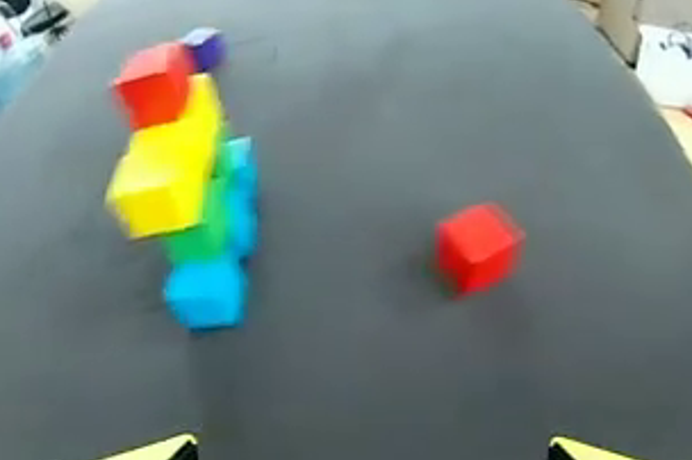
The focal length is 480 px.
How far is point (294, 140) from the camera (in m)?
0.342
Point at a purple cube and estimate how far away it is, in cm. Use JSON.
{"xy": [203, 42], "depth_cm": 38.9}
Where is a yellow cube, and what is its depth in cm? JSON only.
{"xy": [158, 181], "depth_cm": 19.6}
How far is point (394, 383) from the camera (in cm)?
23.1
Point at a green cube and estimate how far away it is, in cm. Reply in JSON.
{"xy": [203, 242], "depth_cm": 22.8}
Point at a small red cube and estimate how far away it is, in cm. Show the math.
Pixel: (476, 247)
Opposite edges: (440, 268), (515, 225)
Size in pixels = sqrt((515 - 440)^2 + (268 - 225)^2) = 86 px
Actual size: about 4.7 cm
Depth = focal length * actual size / size in pixels = 480 * 4.7 / 86 = 26.2 cm
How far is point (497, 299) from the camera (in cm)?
25.5
